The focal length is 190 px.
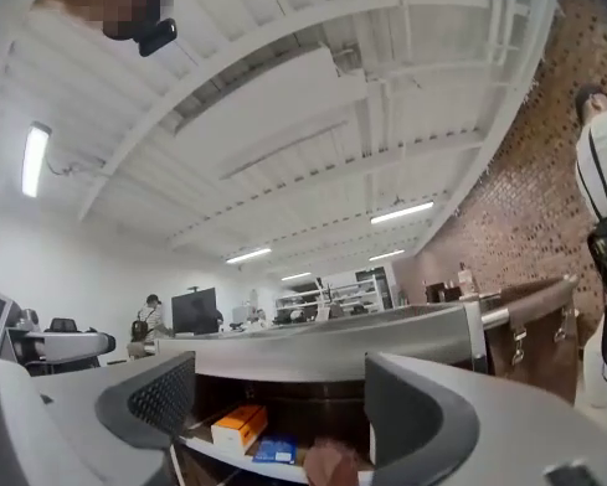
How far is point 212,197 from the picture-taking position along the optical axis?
260.9 centimetres

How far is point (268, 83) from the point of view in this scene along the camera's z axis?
3.666 feet

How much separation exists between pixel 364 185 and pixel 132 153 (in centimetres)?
332.1

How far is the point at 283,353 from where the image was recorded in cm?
28.6

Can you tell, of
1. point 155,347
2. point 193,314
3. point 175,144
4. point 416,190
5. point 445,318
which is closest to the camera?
point 445,318

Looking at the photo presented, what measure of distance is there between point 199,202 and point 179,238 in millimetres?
1193

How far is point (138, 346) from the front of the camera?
44.2cm

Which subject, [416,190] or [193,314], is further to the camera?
[416,190]

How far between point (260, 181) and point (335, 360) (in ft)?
8.57

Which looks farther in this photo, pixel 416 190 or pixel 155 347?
pixel 416 190

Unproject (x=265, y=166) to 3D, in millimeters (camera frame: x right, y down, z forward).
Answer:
(-482, -998, 2319)

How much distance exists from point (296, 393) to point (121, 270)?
11.446ft

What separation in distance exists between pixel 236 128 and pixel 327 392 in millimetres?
1858

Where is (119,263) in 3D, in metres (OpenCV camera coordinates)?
(-3.108, 0.298, 2.307)

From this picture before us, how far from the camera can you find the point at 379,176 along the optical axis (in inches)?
116.55

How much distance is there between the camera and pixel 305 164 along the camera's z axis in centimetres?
244.0

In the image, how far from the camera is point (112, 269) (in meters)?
2.15

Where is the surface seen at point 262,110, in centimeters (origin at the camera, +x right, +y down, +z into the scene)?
(-29.8, -105.3, 130.5)

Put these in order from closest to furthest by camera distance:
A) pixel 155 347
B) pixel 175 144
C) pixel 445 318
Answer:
pixel 445 318 < pixel 155 347 < pixel 175 144

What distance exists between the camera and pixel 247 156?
175.4 cm

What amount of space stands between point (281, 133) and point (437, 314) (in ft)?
5.86

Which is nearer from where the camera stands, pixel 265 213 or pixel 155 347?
pixel 155 347

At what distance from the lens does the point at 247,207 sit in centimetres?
289.7
